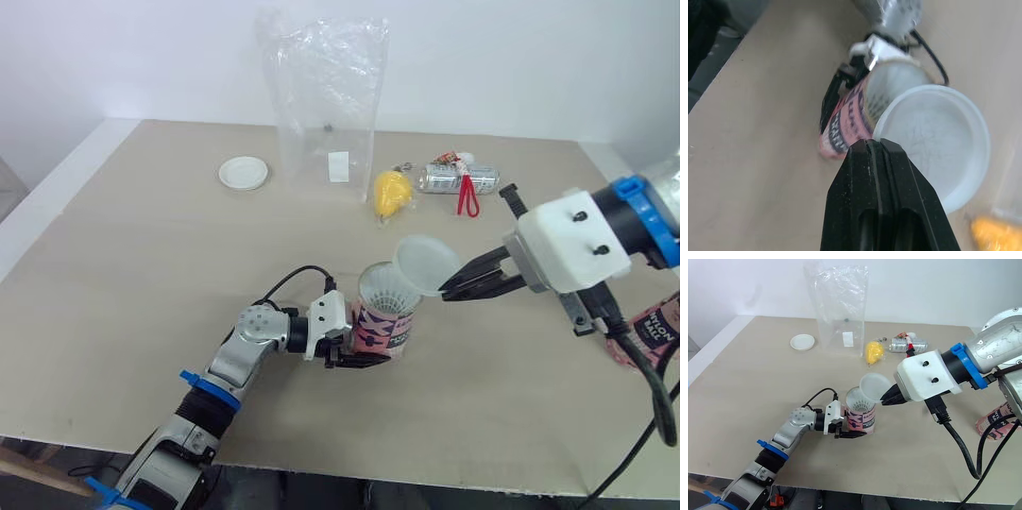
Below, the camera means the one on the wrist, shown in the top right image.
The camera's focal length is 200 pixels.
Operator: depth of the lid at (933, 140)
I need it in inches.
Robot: Estimated at 4.8 in.
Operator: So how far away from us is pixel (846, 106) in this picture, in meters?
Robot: Depth: 0.163 m.
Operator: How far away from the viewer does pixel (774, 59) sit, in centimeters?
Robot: Pixel (774, 59) sits about 25.4 cm away.
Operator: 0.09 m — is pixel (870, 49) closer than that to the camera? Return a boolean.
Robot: False
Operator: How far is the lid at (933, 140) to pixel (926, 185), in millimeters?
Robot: roughly 61 mm
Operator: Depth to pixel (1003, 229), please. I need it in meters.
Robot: Approximately 0.331 m.
